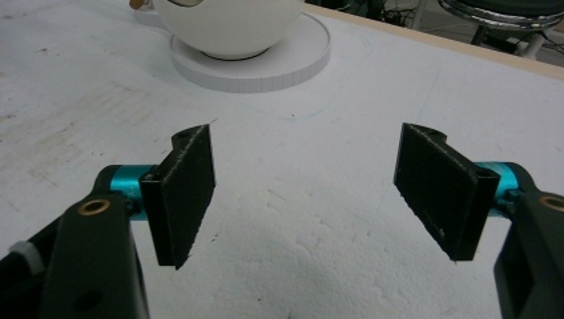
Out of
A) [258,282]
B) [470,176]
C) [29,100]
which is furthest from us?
[29,100]

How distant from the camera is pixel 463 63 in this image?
29.5 centimetres

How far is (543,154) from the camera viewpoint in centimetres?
21.0

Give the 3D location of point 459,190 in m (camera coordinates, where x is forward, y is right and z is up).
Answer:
(0.078, 0.048, -0.009)

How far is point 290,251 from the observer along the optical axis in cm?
15.9

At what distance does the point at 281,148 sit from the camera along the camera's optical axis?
8.31 inches

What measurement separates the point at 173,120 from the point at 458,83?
0.849ft

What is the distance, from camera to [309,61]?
0.883 ft

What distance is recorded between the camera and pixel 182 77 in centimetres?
27.2

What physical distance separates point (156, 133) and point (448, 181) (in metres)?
0.201

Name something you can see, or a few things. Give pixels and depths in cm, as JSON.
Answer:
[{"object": "mat", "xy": [298, 53], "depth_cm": 27.8}]

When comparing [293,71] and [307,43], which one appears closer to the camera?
[293,71]

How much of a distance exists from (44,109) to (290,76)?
0.209 meters

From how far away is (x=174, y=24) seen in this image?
234mm

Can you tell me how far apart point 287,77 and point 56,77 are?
0.717 ft

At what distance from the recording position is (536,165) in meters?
0.203

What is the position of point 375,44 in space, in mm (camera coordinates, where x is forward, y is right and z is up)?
(319, 104, 127)

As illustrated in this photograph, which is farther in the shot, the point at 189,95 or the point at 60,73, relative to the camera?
the point at 60,73
